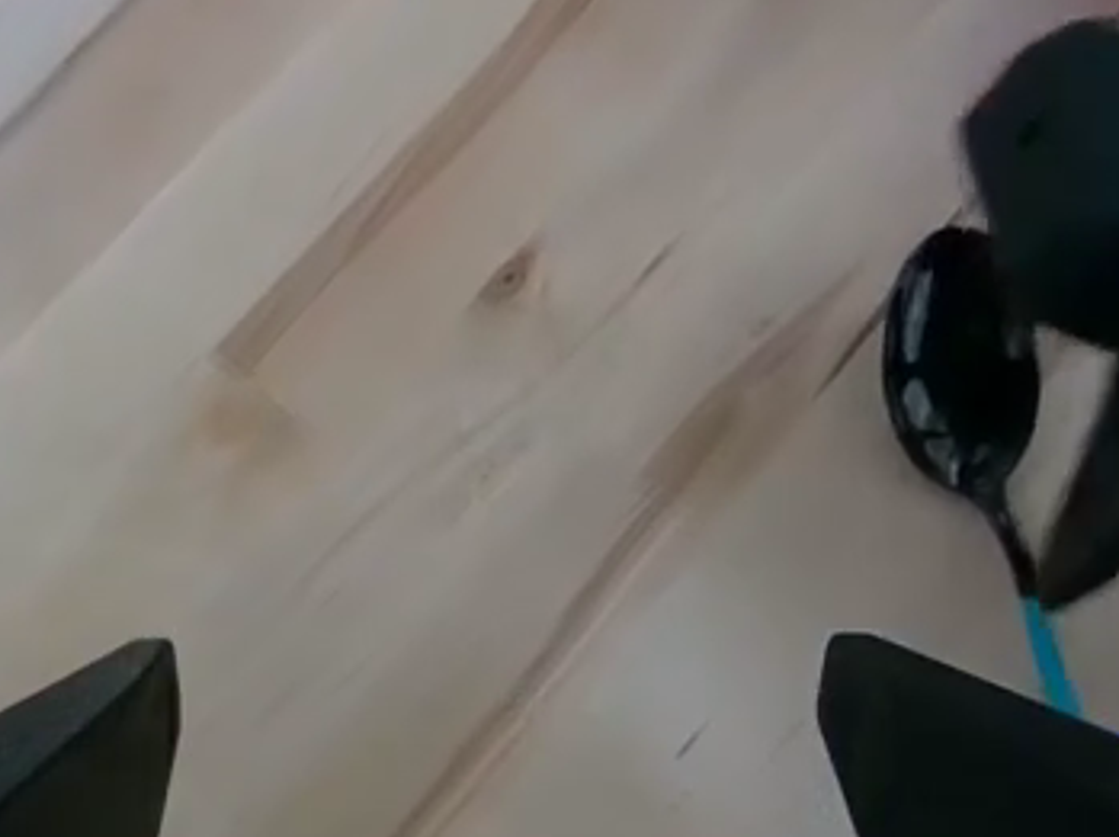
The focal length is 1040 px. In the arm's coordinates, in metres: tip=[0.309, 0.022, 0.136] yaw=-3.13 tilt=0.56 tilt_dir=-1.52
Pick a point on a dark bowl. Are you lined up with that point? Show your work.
Dark bowl: at (957, 392)
Where the gripper would land: (466, 706)
Error right in the image ≈ 0.124 m
Error up in the image ≈ 0.076 m
Image right, in the arm's axes = (cos(yaw), sin(yaw)) = (cos(-3.13), sin(-3.13)) = (-1.000, -0.012)
Image up, in the arm's axes = (-sin(yaw), cos(yaw)) = (0.012, -1.000)
Move = error right · image right + error up · image up = 0.124 · (-1.000, -0.012) + 0.076 · (0.012, -1.000) = (-0.123, -0.077) m
New position = tip + move = (0.309, 0.022) + (-0.123, -0.077) = (0.186, -0.055) m
Distance to move = √((-0.123)² + (-0.077)²) = 0.145 m
Lined up (within 0.02 m)? 0.145 ≥ 0.02, so no
